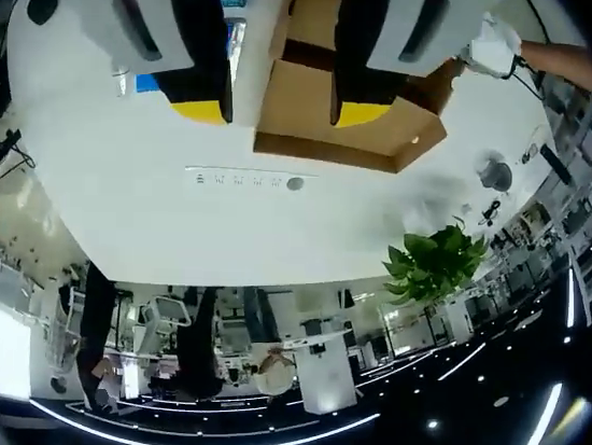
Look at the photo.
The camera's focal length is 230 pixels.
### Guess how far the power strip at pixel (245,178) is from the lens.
47 centimeters

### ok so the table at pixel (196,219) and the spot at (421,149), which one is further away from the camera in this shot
the table at pixel (196,219)

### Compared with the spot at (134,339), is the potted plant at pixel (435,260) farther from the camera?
no

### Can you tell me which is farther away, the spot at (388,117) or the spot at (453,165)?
the spot at (453,165)

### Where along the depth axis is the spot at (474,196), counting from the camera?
71 centimeters

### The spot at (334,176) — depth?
51 centimeters

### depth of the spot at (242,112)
35 centimeters

